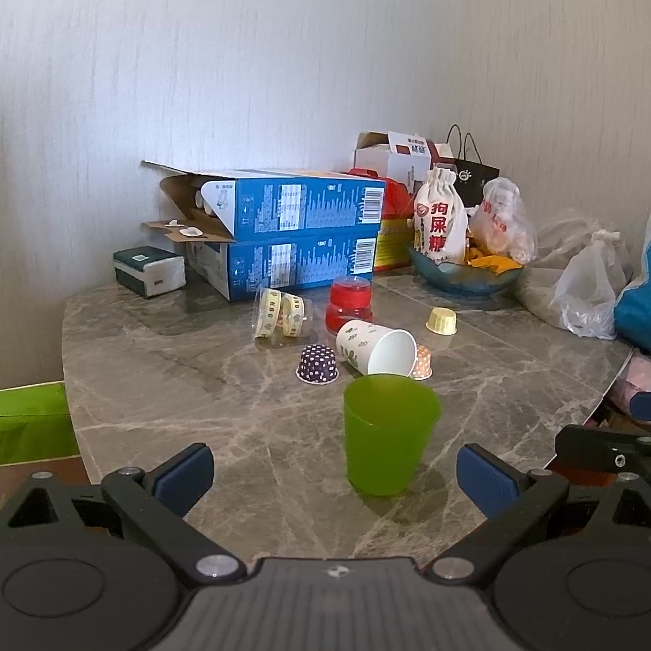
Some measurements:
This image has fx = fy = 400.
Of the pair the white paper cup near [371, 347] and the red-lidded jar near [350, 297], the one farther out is the red-lidded jar.
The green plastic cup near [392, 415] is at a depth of 32.5 cm.
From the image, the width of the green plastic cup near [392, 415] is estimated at 6.4 cm.
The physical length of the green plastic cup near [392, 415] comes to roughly 9.9 cm.
